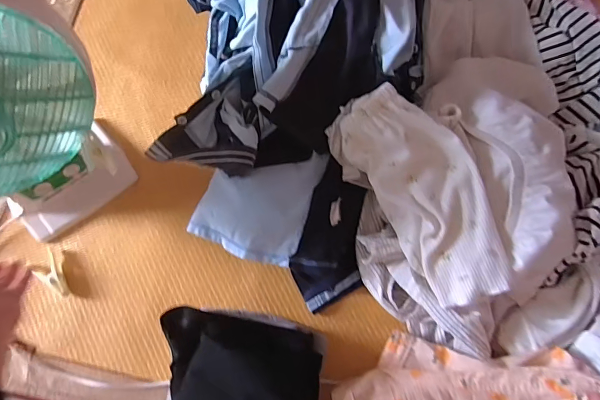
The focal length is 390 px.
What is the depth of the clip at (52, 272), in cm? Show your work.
Edges: (33, 265), (69, 295)
Real size ≈ 7.5 cm
Size in the image = √((69 - 33)² + (295 - 265)²) = 47 px
Distance from the camera = focal length × real size / size in the image = 390 × 7.5 / 47 = 62.2 cm
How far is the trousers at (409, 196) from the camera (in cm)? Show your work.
Edges: (355, 99), (504, 293)
Real size ≈ 33.1 cm
Size in the image = √((504 - 355)² + (293 - 99)²) = 245 px
Distance from the camera = focal length × real size / size in the image = 390 × 33.1 / 245 = 52.7 cm
